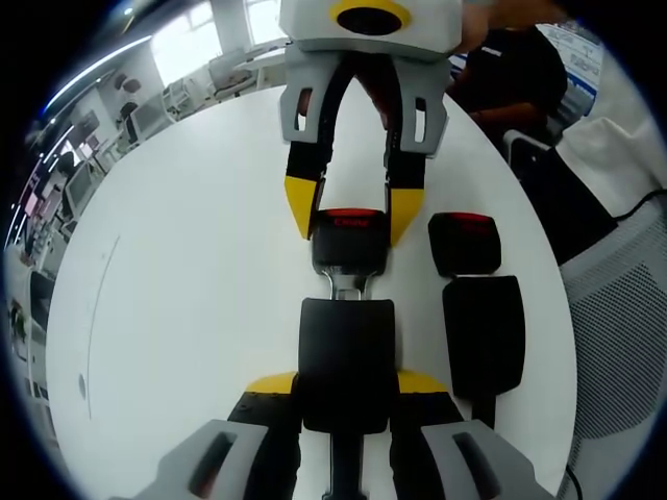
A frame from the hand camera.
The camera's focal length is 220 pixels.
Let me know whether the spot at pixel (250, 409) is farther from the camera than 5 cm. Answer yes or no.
yes
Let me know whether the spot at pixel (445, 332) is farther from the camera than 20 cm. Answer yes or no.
no
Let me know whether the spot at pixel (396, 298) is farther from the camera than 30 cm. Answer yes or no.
no
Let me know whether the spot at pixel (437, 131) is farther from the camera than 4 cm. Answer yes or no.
yes
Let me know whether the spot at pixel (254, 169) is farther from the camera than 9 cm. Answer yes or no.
yes
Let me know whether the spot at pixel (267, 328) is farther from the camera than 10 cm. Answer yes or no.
yes
